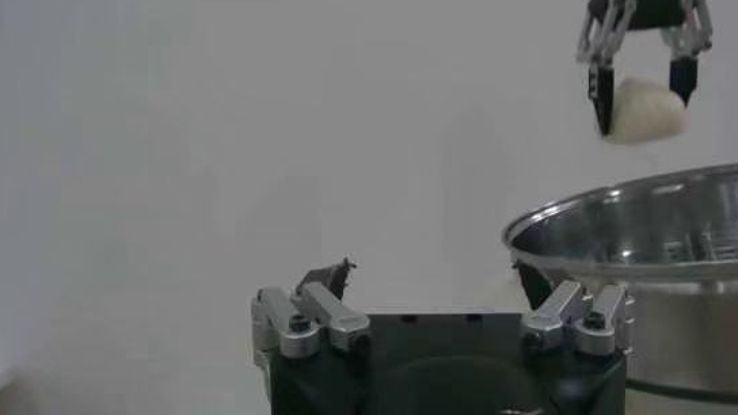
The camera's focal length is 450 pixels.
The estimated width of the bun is 0.064 metres.
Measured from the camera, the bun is 0.381 metres away.
